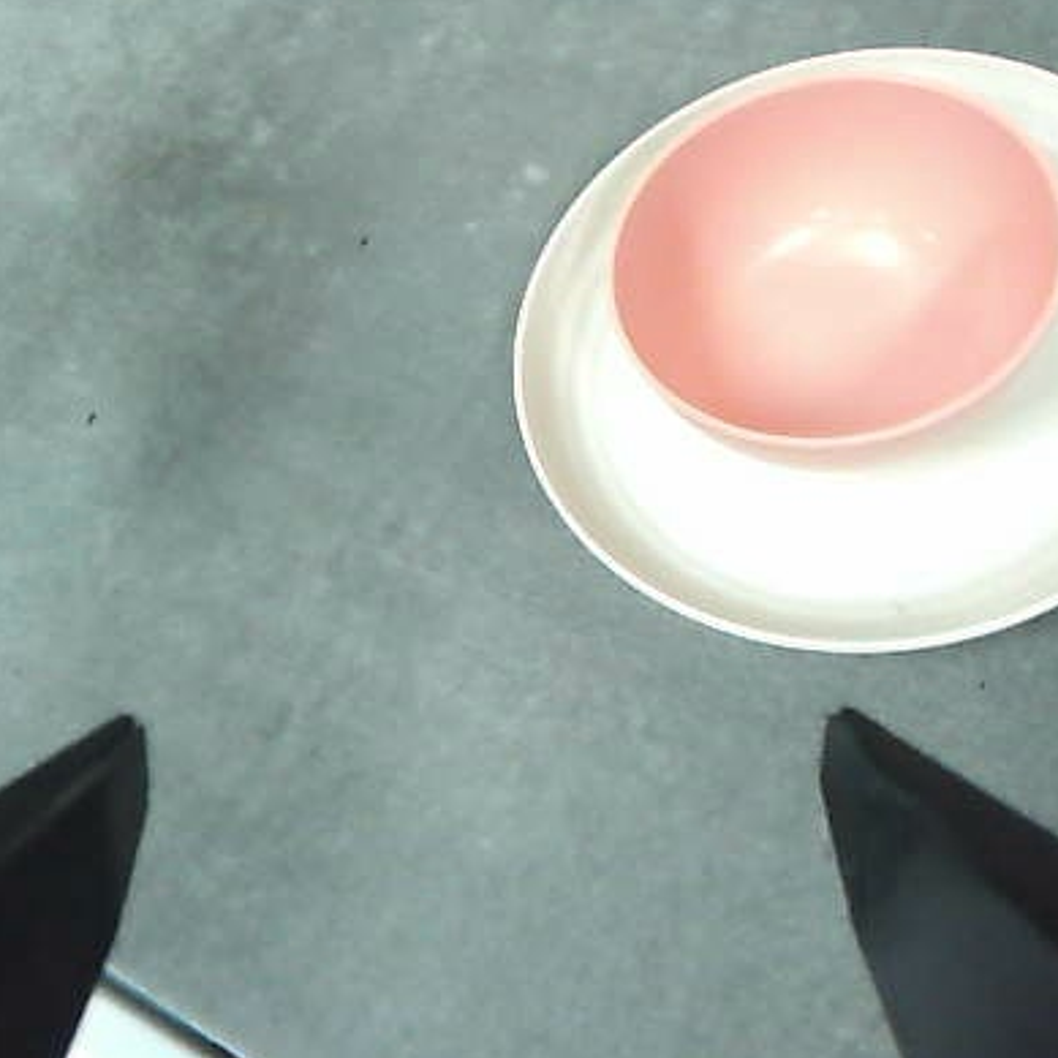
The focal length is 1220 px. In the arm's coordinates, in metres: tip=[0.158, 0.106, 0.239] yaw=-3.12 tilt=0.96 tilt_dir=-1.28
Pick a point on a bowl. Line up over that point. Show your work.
Bowl: pixel (839, 257)
Spot straight below the gripper: (799, 1015)
Offset right in the picture ≈ 0.042 m
Offset up in the picture ≈ 0.220 m
Picture right, in the arm's axes = (cos(yaw), sin(yaw)) = (cos(-3.12), sin(-3.12)) = (-1.000, -0.022)
Picture up, in the arm's axes = (-sin(yaw), cos(yaw)) = (0.022, -1.000)
Move = offset right × picture right + offset up × picture up = 0.042 × (-1.000, -0.022) + 0.220 × (0.022, -1.000) = (-0.037, -0.221) m
Target = tip + move = (0.158, 0.106) + (-0.037, -0.221) = (0.121, -0.115) m
Length of the move = √((-0.037)² + (-0.221)²) = 0.224 m
Lined up before moving (within 0.02 m)? 0.224 ≥ 0.02, so no
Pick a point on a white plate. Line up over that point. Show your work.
White plate: pixel (942, 537)
Spot straight below the gripper: (799, 1015)
Offset right in the picture ≈ 0.055 m
Offset up in the picture ≈ 0.119 m
Picture right, in the arm's axes = (cos(yaw), sin(yaw)) = (cos(-3.12), sin(-3.12)) = (-1.000, -0.022)
Picture up, in the arm's axes = (-sin(yaw), cos(yaw)) = (0.022, -1.000)
Move = offset right × picture right + offset up × picture up = 0.055 × (-1.000, -0.022) + 0.119 × (0.022, -1.000) = (-0.052, -0.120) m
Target = tip + move = (0.158, 0.106) + (-0.052, -0.120) = (0.106, -0.014) m
Length of the move = √((-0.052)² + (-0.120)²) = 0.131 m
Lined up before moving (within 0.02 m)? 0.131 ≥ 0.02, so no
